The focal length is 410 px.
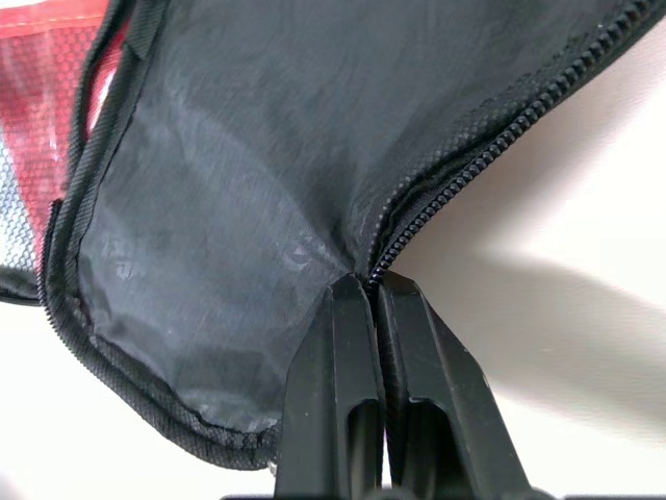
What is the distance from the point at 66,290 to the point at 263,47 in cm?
11.0

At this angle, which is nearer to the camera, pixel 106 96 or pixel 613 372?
pixel 613 372

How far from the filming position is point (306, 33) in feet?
0.369

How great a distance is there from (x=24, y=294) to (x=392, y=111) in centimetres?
17.2

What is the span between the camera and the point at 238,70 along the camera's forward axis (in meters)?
0.122

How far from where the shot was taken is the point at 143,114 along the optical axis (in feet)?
0.457

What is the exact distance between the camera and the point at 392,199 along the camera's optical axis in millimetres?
85

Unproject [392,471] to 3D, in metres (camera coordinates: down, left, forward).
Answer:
(0.035, -0.010, 0.065)

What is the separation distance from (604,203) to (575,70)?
36 mm

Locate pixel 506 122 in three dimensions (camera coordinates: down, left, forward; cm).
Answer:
(-2.5, -3.4, 7.8)

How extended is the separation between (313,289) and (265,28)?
76 mm

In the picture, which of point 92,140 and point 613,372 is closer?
point 613,372

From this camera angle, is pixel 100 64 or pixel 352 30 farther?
pixel 100 64

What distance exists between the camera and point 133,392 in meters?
0.128

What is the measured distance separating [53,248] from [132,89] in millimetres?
63

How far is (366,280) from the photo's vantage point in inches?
3.35

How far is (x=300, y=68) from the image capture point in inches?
4.48

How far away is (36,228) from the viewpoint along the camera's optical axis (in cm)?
16.1

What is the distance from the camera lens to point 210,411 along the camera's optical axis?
0.389 ft

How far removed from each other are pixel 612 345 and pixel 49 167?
191mm

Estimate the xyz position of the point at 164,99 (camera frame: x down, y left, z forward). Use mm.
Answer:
(-49, 53, 134)
